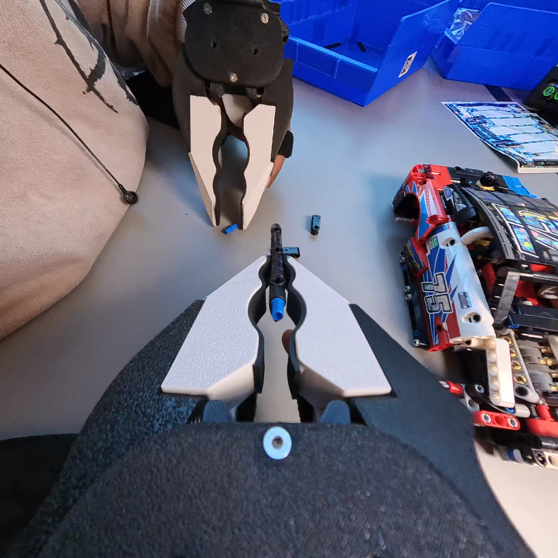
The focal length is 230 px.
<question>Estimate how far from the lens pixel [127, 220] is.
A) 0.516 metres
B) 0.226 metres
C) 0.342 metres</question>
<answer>B</answer>
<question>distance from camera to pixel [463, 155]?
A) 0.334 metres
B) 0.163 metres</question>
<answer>A</answer>
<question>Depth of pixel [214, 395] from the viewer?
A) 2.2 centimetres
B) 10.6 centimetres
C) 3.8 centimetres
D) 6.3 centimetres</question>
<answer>D</answer>
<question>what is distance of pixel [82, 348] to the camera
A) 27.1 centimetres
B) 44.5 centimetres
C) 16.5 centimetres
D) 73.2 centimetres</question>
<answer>C</answer>
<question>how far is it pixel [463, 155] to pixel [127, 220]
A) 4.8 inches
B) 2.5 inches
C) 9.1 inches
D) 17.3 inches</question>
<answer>D</answer>
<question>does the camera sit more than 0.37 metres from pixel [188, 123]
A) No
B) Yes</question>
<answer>A</answer>
